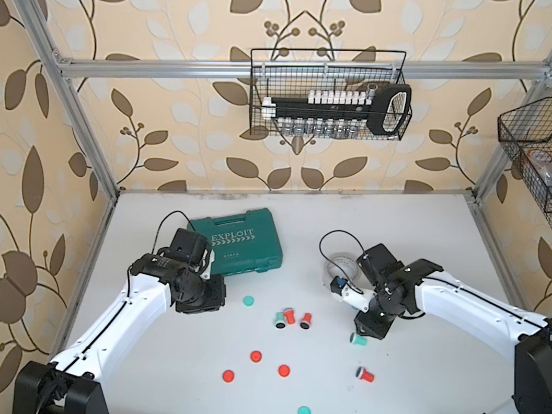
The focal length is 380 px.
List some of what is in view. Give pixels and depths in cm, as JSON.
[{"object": "black white tool in basket", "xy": [386, 110], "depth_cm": 85.0}, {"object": "aluminium cage frame", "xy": [547, 70], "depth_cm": 91.8}]
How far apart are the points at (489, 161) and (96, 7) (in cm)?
112.6
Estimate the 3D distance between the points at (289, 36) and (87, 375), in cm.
80.0
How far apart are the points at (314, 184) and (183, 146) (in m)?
0.42
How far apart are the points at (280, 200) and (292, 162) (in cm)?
13.2
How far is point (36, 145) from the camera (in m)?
0.89
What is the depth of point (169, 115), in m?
1.05
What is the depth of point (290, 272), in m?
1.03
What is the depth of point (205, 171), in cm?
120.2
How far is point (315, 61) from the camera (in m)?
0.93
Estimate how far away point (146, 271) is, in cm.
58.7
